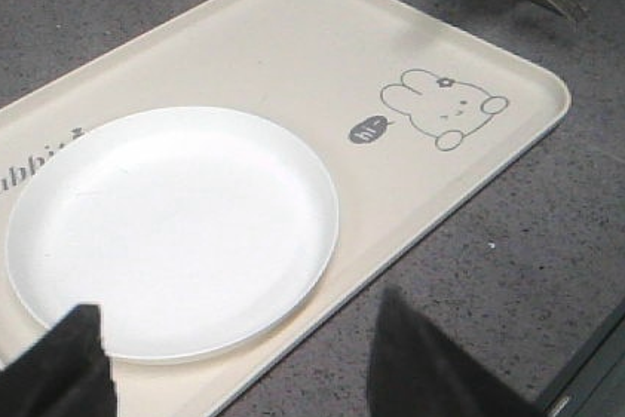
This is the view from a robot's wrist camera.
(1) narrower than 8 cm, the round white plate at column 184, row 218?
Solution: no
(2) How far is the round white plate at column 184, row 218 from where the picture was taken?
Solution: 41.9 cm
